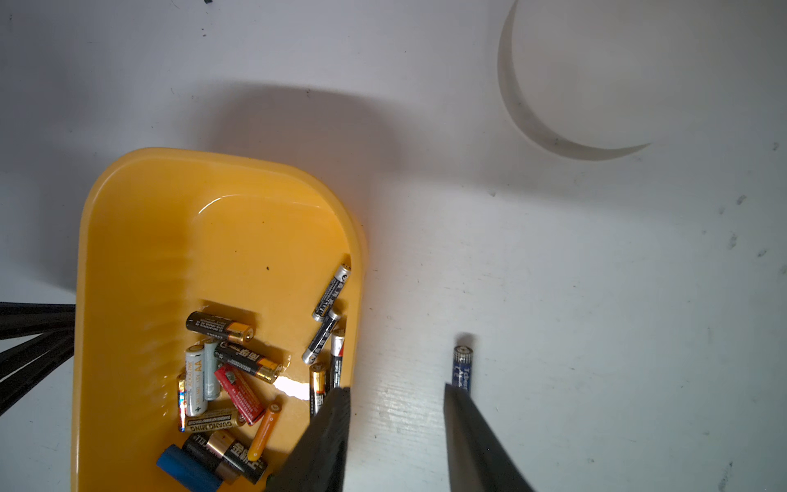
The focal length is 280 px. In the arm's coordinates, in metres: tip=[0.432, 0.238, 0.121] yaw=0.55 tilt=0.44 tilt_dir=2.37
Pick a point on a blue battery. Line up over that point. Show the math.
Blue battery: pixel (463, 352)
Going straight down, the gripper lands at: (411, 312)
Error right in the image ≈ 0.036 m
Error up in the image ≈ -0.023 m
Image right, in the arm's axes = (cos(yaw), sin(yaw)) = (cos(0.55), sin(0.55)) = (0.853, 0.523)
Image up, in the arm's axes = (-sin(yaw), cos(yaw)) = (-0.523, 0.853)
Move = error right × image right + error up × image up = 0.036 × (0.853, 0.523) + (-0.023) × (-0.523, 0.853) = (0.043, -0.001) m
New position = tip + move = (0.432, 0.238) + (0.043, -0.001) = (0.475, 0.237) m
Length of the move = √(0.043² + (-0.001)²) = 0.043 m
Lined up already (within 0.02 m)? 0.043 ≥ 0.02, so no
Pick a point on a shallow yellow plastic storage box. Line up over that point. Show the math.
Shallow yellow plastic storage box: pixel (225, 234)
Going straight down, the gripper lands at: (411, 312)
Error right in the image ≈ -0.144 m
Error up in the image ≈ 0.052 m
Image right, in the arm's axes = (cos(yaw), sin(yaw)) = (cos(0.55), sin(0.55)) = (0.853, 0.523)
Image up, in the arm's axes = (-sin(yaw), cos(yaw)) = (-0.523, 0.853)
Move = error right × image right + error up × image up = -0.144 × (0.853, 0.523) + 0.052 × (-0.523, 0.853) = (-0.150, -0.031) m
New position = tip + move = (0.432, 0.238) + (-0.150, -0.031) = (0.282, 0.207) m
Length of the move = √((-0.150)² + (-0.031)²) = 0.153 m
Lined up already (within 0.02 m)? 0.153 ≥ 0.02, so no
